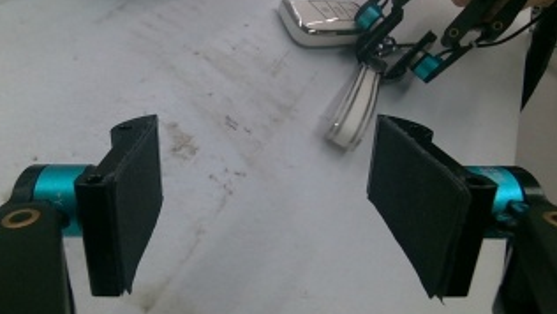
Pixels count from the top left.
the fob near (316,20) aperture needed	5.0 centimeters
